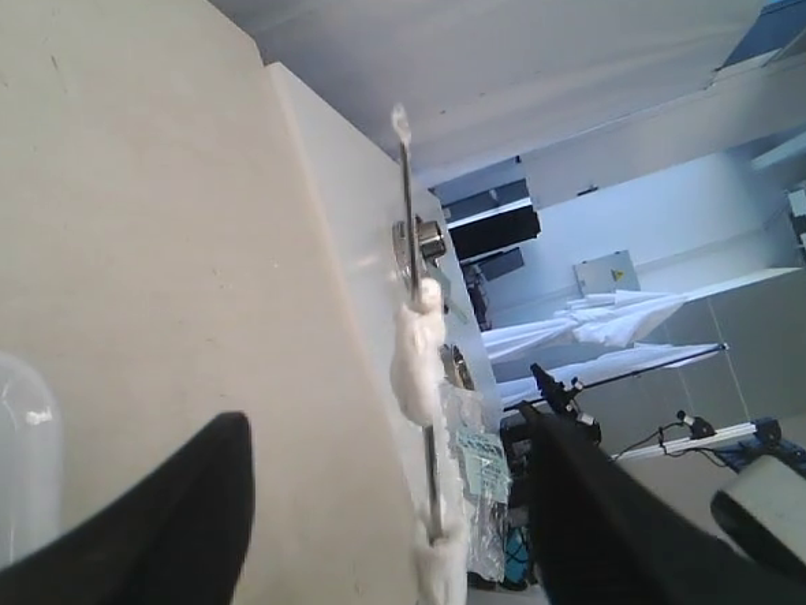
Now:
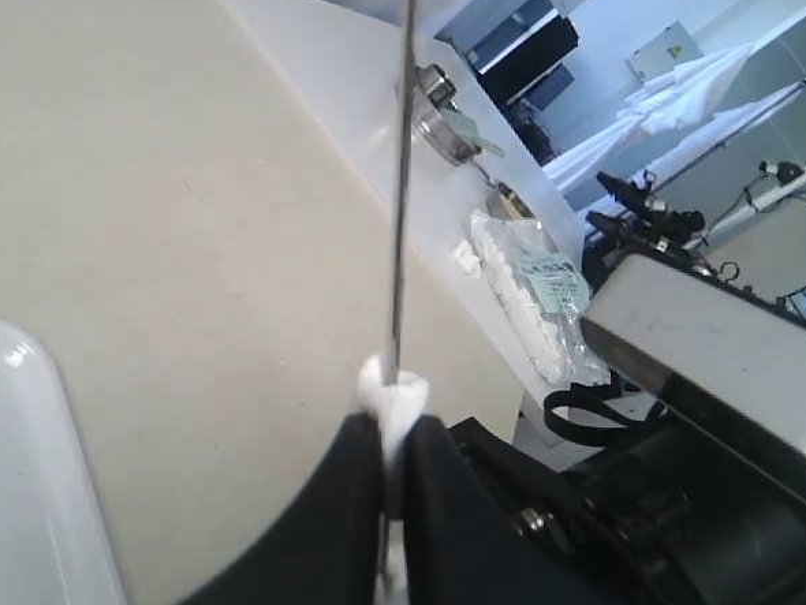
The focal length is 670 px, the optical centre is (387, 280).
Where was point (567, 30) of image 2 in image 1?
[532, 221]
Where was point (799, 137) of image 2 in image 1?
[700, 393]
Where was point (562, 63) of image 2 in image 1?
[518, 247]
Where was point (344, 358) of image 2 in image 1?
[297, 490]
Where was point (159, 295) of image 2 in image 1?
[165, 377]
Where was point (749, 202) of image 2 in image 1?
[660, 442]
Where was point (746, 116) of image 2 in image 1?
[665, 357]
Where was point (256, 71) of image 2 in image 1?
[293, 177]
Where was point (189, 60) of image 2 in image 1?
[246, 150]
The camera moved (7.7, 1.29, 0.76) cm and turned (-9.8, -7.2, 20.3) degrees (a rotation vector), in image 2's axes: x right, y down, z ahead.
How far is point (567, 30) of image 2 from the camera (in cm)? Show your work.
In image 1: (532, 221)
Lens distortion: small
Corrected for the turn = (532, 221) rotated by (9.8, 7.2, -20.3) degrees = (576, 34)
Shift in x = 576 - 567 = 9 px, too small to triangulate
Depth ≈ 509.2 cm
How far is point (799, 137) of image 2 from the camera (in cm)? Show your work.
In image 1: (700, 393)
Lens distortion: small
Corrected for the turn = (700, 393) rotated by (9.8, 7.2, -20.3) degrees = (809, 145)
Shift in x = 809 - 799 = 10 px
Pixels from centre = 809 - 387 = 422 px
Depth = (focal length · move right - pixels from centre · move ahead) / shift = (670 · 7.7 - 422 · 0.76) / 10 = (5159 - 320.72) / 10 = 4838.28 / 10 = 483.8 cm
